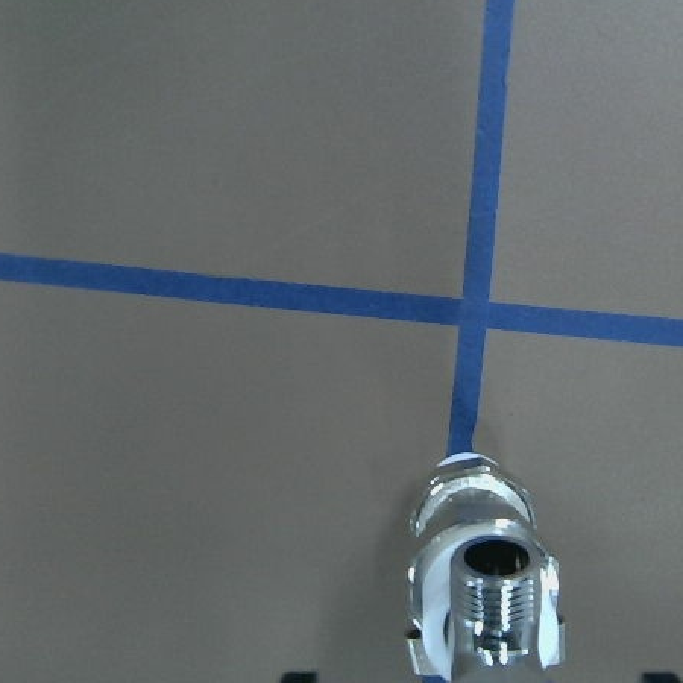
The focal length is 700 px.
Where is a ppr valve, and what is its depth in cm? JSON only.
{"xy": [487, 623], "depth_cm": 16.8}
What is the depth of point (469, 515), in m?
0.187
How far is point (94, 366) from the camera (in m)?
0.264
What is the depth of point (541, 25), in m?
0.247
